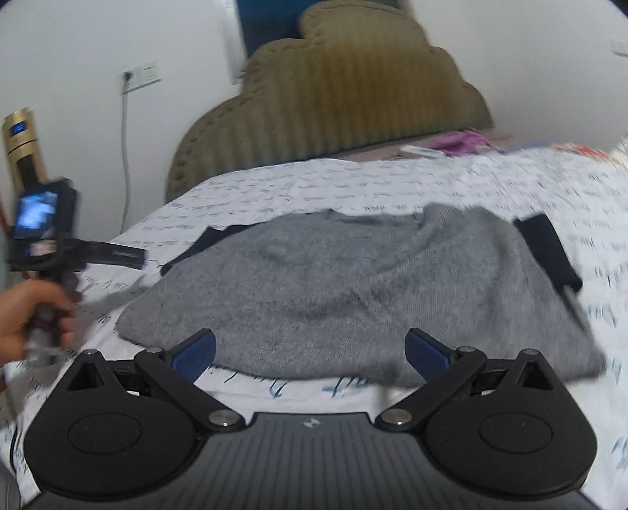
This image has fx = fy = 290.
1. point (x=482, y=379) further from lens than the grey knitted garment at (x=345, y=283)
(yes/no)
No
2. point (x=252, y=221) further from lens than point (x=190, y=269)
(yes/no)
Yes
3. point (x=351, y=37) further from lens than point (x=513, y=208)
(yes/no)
Yes
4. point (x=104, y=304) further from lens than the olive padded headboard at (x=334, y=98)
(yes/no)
No
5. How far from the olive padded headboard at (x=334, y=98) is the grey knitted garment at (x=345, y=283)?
116.5 cm
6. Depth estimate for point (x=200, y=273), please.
33.1 cm
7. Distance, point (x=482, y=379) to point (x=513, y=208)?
41.8 cm
